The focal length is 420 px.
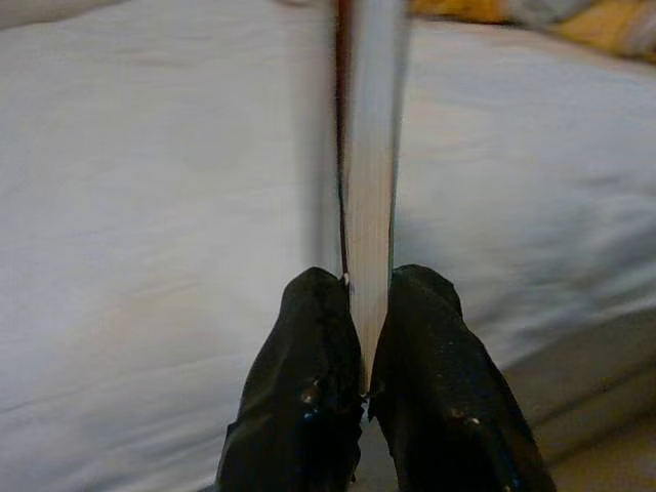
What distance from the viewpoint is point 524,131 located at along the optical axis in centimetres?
40.9

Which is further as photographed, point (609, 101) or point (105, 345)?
point (609, 101)

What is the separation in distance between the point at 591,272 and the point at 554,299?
47 millimetres

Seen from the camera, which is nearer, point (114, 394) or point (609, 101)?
point (114, 394)

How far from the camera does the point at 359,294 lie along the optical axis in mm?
78

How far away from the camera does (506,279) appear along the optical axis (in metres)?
0.345

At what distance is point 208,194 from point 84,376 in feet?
0.601

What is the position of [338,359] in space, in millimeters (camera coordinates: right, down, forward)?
(2, 18, 65)

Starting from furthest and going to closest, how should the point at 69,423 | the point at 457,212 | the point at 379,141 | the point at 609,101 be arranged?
the point at 609,101, the point at 457,212, the point at 69,423, the point at 379,141

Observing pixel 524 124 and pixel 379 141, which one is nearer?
pixel 379 141

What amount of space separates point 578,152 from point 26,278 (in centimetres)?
49.7

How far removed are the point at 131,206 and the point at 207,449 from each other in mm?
232

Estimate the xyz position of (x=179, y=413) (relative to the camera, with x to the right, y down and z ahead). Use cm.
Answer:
(-10.4, 12.0, 29.1)

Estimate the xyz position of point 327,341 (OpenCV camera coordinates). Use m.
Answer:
(0.000, 0.016, 0.067)

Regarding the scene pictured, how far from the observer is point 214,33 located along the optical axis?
0.807 meters

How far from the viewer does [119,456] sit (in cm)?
28.0

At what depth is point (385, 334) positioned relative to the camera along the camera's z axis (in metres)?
0.074

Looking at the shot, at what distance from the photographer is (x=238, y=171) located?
0.415 meters

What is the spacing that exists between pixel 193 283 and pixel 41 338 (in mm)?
110

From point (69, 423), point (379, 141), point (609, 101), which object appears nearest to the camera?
point (379, 141)

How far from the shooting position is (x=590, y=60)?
484 millimetres

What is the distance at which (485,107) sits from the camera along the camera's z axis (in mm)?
446

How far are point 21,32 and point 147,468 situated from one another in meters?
1.041
